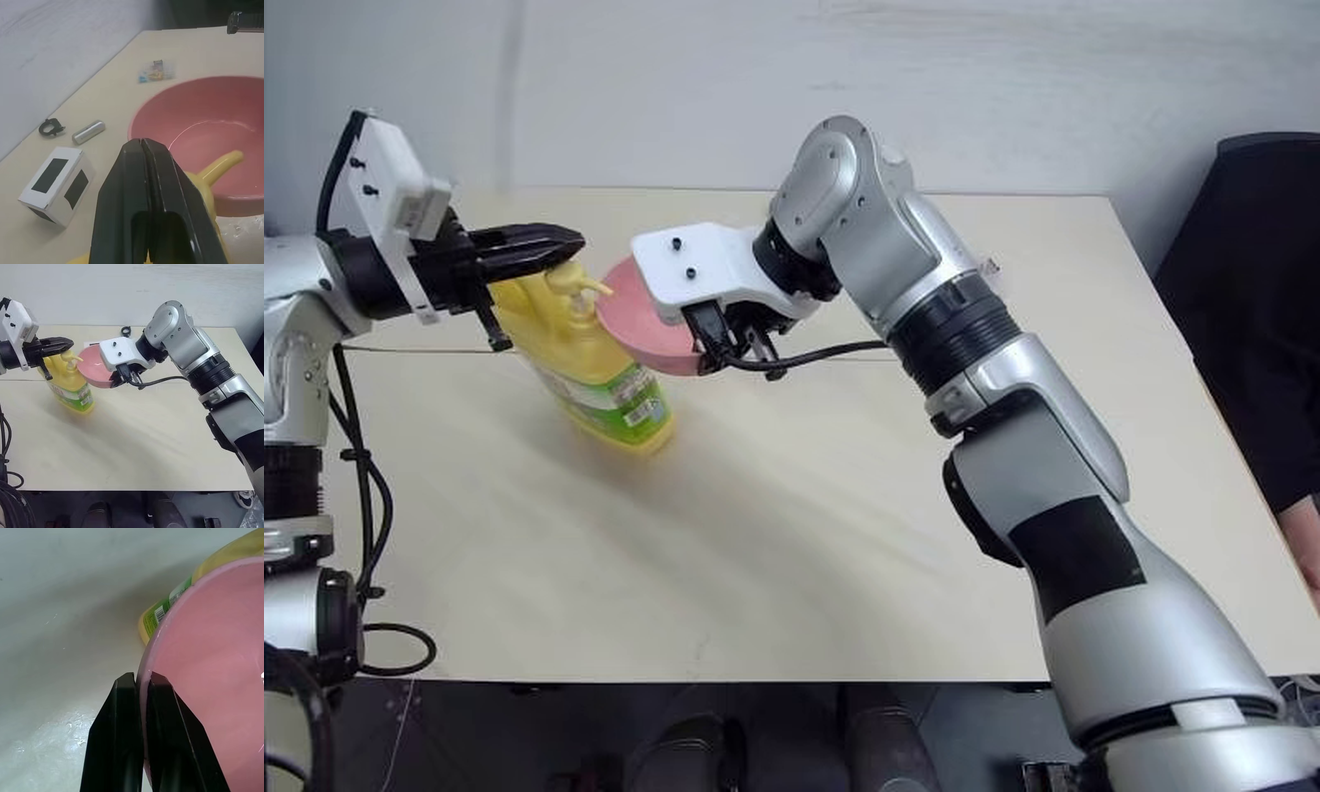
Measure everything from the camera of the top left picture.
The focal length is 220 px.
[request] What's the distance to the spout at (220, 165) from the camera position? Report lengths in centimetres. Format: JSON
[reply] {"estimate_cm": 14.1}
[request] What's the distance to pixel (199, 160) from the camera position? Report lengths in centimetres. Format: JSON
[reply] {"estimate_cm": 22.7}
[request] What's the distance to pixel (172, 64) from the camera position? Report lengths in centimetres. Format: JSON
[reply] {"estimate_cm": 60.1}
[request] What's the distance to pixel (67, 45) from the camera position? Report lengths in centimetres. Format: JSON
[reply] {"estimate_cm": 61.8}
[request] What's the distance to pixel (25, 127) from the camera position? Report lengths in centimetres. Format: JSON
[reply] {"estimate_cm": 54.7}
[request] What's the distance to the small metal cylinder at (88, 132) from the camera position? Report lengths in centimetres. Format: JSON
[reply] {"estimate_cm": 44.6}
